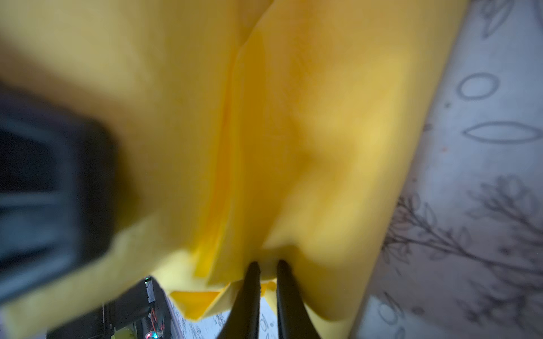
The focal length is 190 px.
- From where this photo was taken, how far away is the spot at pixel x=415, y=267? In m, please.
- ~0.057 metres
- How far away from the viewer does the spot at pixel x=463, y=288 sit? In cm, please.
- ~4.9 centimetres
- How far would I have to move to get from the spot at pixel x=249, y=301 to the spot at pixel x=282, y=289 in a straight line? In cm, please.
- ~1.4 centimetres
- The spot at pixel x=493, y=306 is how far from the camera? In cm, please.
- ~4.6 centimetres
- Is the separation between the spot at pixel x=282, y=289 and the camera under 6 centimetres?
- no
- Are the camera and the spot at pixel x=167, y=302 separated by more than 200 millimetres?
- yes
